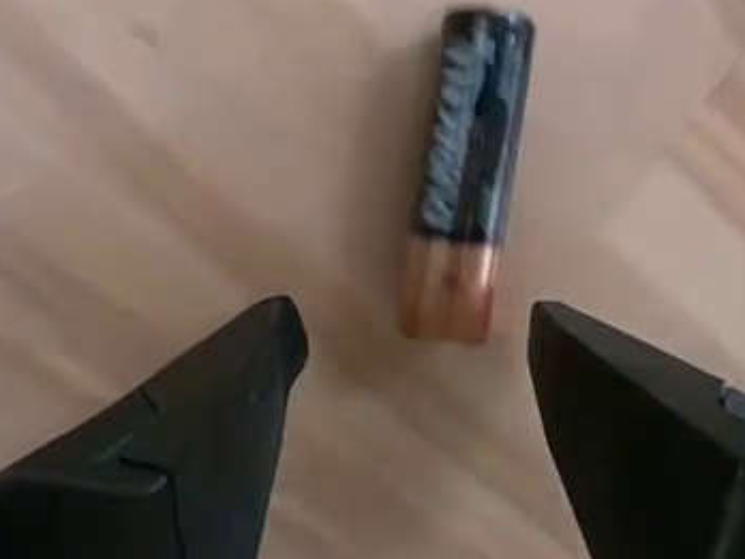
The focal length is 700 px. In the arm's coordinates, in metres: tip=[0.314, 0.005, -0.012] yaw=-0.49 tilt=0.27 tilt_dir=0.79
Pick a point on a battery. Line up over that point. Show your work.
Battery: at (454, 243)
Where the gripper would land: (418, 328)
Gap right in the image ≈ 0.004 m
Gap up in the image ≈ 0.014 m
Image right, in the arm's axes = (cos(yaw), sin(yaw)) = (cos(-0.49), sin(-0.49)) = (0.882, -0.471)
Image up, in the arm's axes = (-sin(yaw), cos(yaw)) = (0.471, 0.882)
Move = gap right * image right + gap up * image up = 0.004 * (0.882, -0.471) + 0.014 * (0.471, 0.882) = (0.010, 0.010) m
New position = tip + move = (0.314, 0.005) + (0.010, 0.010) = (0.324, 0.015) m
Length of the move = sqrt(0.010^2 + 0.010^2) = 0.014 m
Lined up before the move (within 0.02 m)? 0.014 < 0.02, so yes
